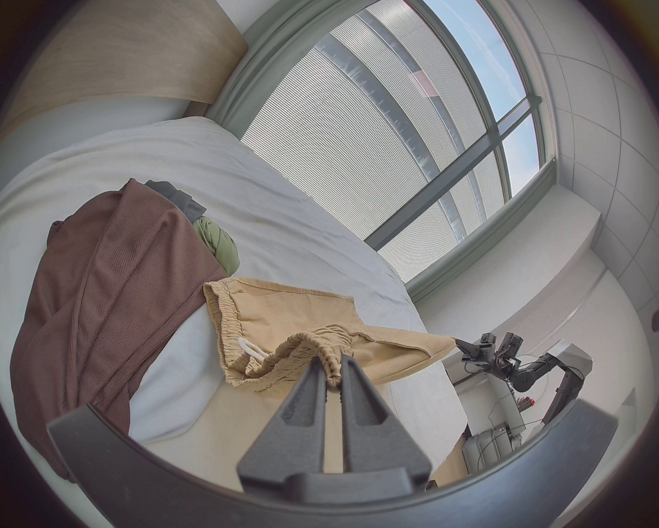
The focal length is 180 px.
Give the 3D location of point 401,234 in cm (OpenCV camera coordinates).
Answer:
(66.9, -27.3, 155.5)

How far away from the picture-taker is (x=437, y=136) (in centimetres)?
109.8

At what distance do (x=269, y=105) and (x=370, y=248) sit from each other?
1299mm

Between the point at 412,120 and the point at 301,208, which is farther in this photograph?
the point at 412,120

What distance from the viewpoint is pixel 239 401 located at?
7.71 inches

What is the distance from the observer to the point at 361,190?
1.353 meters

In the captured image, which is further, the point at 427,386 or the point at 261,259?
the point at 427,386

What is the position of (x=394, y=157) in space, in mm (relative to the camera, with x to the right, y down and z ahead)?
(499, -817, 1193)

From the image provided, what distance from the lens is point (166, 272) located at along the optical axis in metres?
0.187

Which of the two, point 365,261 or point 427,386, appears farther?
point 365,261

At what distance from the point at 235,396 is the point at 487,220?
235.9 cm

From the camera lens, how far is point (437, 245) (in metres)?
1.682

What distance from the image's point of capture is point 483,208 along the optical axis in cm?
146.7

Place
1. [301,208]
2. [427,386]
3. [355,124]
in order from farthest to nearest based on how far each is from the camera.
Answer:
[355,124]
[301,208]
[427,386]

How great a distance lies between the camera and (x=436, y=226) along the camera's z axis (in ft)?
5.047

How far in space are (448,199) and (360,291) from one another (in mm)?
1338

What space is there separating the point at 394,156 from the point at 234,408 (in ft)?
5.144

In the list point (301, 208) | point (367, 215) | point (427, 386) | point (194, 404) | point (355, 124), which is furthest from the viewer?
point (367, 215)

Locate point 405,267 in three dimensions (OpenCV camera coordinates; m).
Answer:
(0.827, 0.039, 1.822)

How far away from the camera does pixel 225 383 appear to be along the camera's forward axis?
0.668 feet

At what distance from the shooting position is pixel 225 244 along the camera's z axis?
303mm

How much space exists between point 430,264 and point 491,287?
762 mm

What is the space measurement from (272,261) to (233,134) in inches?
37.81
